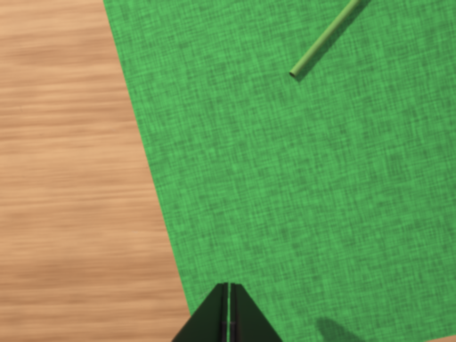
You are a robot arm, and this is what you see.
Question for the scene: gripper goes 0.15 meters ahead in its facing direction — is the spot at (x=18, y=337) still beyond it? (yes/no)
no

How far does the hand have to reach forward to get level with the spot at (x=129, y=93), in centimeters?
8.2 centimeters from the fingertips.

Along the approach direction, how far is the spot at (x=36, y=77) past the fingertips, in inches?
Still 3.3 inches.

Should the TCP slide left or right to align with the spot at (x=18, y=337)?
Confirmed: left.

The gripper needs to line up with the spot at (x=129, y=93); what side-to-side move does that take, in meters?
0.084 meters to the left, approximately.

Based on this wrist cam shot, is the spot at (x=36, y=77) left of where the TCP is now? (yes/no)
yes

